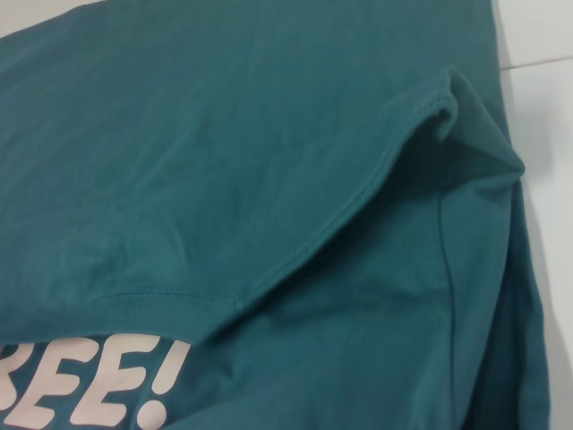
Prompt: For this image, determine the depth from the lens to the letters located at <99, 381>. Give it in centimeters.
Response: Around 26.4 centimeters.

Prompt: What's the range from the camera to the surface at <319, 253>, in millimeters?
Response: Roughly 262 millimeters.

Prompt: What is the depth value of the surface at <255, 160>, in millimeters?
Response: Approximately 331 millimeters.

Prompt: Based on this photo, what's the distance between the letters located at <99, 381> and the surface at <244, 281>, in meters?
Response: ~0.084 meters

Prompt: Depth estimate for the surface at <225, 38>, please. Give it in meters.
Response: It's 0.416 meters away.

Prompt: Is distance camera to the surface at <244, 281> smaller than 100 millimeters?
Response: no

